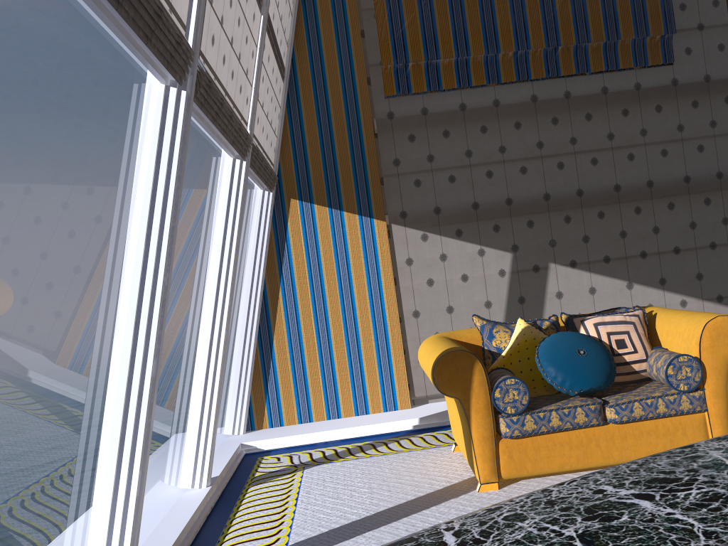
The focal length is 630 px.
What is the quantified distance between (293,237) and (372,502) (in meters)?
2.67

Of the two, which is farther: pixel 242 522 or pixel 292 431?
pixel 292 431

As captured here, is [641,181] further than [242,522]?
Yes

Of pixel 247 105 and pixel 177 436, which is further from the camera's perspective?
pixel 177 436

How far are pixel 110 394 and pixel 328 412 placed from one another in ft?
8.39

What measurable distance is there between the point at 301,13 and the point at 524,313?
3.35 metres

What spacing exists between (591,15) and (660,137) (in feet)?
4.18

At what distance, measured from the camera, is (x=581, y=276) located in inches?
226

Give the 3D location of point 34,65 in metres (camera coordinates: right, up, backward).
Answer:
(-12.25, 7.66, -22.51)

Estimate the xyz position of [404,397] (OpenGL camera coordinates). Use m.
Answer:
(0.24, -1.06, -5.64)

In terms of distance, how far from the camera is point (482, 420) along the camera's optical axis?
355cm

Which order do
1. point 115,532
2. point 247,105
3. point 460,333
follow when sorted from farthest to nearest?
point 460,333
point 247,105
point 115,532

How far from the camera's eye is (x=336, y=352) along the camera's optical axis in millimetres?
5615

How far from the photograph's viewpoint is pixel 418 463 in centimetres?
427

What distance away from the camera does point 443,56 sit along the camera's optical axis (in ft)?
18.2

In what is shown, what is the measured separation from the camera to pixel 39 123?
2234 cm

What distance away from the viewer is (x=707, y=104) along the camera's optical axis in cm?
581

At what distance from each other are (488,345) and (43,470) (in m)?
21.6

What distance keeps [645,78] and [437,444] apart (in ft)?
12.6

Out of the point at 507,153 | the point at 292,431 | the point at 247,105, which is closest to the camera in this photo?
the point at 247,105

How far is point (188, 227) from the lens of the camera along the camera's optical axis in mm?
23905

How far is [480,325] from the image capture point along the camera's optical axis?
4.18 metres

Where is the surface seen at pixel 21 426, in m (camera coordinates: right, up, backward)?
(-11.79, -4.85, -20.89)
